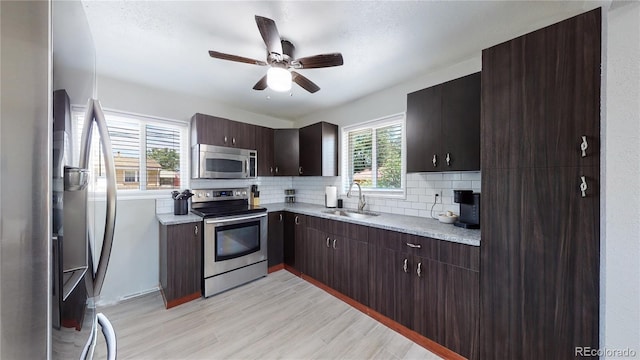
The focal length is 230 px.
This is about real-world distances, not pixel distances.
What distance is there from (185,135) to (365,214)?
260cm

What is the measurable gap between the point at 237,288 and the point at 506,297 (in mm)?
2649

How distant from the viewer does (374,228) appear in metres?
2.22

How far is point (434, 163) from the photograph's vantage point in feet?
6.74

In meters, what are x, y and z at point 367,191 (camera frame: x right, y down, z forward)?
(0.64, 0.15, 3.07)

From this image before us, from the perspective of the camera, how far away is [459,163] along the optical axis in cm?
190

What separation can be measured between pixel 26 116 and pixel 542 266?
2.07 metres

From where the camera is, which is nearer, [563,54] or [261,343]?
[563,54]

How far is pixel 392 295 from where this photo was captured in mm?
2078

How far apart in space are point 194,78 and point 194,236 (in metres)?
1.74

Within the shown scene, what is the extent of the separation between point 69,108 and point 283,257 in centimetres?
311

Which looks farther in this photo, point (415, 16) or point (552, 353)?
point (415, 16)

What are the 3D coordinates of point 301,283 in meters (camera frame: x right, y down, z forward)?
(-0.24, 1.34, 2.95)

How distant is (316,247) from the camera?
2.87 metres

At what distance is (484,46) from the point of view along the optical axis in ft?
6.36

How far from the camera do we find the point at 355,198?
3203 mm

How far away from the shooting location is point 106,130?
0.83 metres

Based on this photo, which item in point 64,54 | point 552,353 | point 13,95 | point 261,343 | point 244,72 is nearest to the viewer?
point 13,95

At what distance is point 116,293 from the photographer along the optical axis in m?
2.54

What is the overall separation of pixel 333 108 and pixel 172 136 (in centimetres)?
227

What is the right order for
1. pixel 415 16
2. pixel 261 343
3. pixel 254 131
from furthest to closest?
pixel 254 131 > pixel 261 343 > pixel 415 16

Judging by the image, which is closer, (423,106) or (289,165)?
(423,106)

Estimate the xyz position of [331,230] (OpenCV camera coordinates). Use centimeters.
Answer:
(13, 59, 267)
